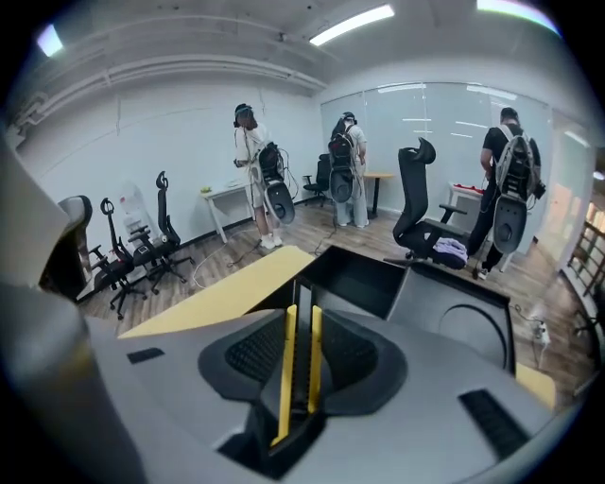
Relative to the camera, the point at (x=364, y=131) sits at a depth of 2.2 m.
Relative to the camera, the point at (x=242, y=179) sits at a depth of 2.2 m.
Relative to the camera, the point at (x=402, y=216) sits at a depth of 0.9 m.
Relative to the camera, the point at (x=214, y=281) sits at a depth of 1.3 m.
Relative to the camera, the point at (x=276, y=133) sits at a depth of 2.3 m.
